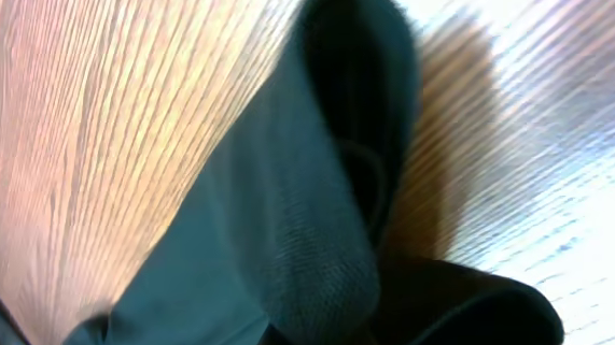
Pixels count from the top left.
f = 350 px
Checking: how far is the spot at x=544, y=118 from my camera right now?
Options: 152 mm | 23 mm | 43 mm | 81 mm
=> 152 mm
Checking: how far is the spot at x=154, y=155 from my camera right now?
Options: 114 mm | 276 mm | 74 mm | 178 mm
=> 276 mm
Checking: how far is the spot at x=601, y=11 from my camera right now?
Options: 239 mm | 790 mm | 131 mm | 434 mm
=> 131 mm
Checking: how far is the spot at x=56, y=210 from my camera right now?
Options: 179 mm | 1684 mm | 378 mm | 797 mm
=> 378 mm
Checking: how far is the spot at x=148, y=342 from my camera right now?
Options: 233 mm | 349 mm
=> 349 mm
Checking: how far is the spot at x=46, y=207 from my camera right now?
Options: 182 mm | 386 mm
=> 386 mm
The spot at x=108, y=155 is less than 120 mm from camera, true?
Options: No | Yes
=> No
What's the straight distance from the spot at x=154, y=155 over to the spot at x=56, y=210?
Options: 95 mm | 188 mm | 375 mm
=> 188 mm
